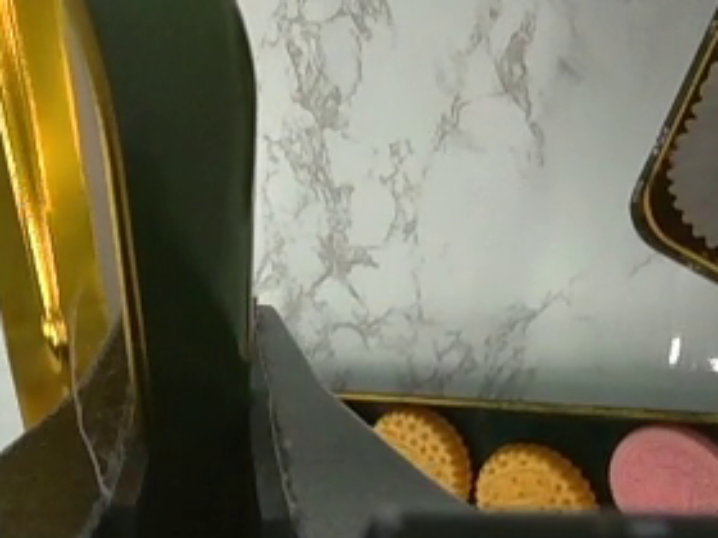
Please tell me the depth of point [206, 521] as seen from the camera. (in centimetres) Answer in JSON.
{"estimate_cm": 10.3}

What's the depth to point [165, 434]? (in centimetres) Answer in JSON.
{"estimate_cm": 9.7}

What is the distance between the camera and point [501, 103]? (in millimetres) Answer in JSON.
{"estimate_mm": 381}

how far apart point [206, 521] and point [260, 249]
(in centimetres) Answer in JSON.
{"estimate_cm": 38.2}

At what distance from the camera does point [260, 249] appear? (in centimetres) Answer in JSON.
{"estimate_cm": 48.3}

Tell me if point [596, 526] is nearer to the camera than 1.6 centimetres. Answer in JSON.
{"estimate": false}

